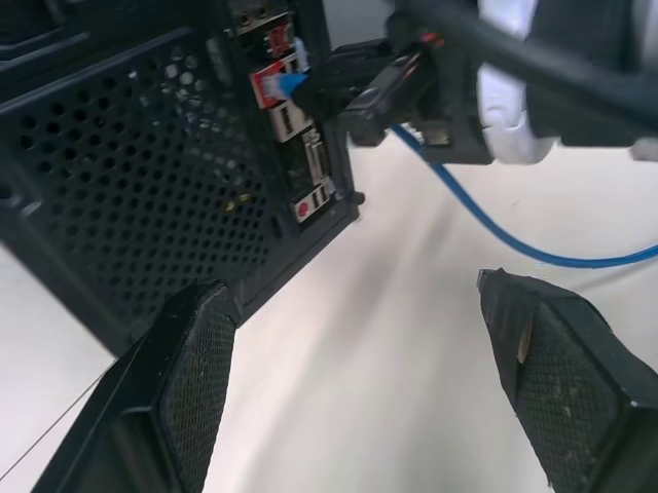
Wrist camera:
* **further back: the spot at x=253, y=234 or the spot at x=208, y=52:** the spot at x=253, y=234
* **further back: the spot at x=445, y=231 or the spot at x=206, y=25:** the spot at x=445, y=231
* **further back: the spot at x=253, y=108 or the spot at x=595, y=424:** the spot at x=253, y=108
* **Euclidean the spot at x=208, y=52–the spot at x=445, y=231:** 19.1 centimetres
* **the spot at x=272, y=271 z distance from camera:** 26.6 centimetres
